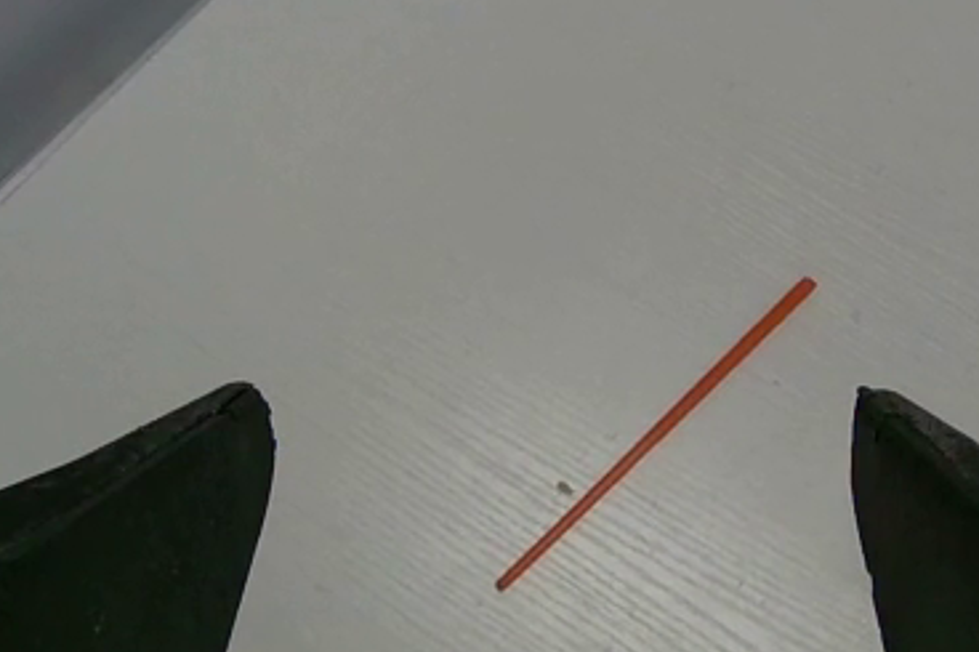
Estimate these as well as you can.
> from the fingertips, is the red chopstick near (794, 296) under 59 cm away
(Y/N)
Y
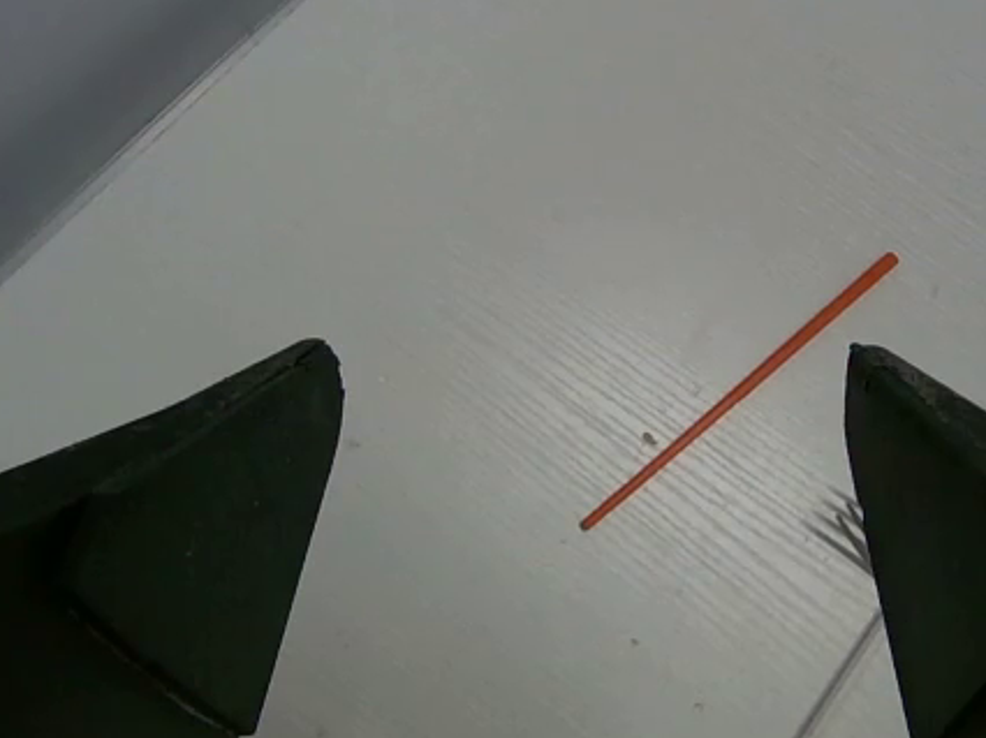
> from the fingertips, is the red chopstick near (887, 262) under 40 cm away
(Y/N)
Y
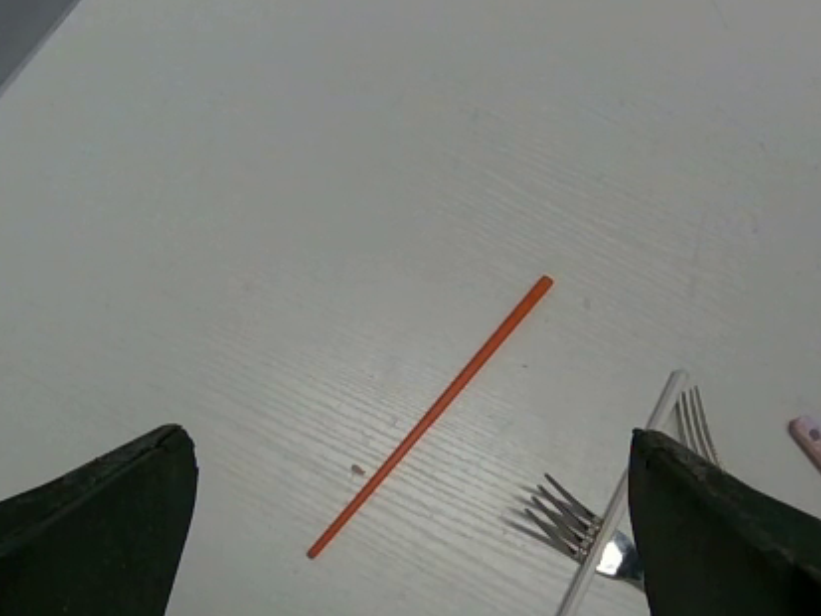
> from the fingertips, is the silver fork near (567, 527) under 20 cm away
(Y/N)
N
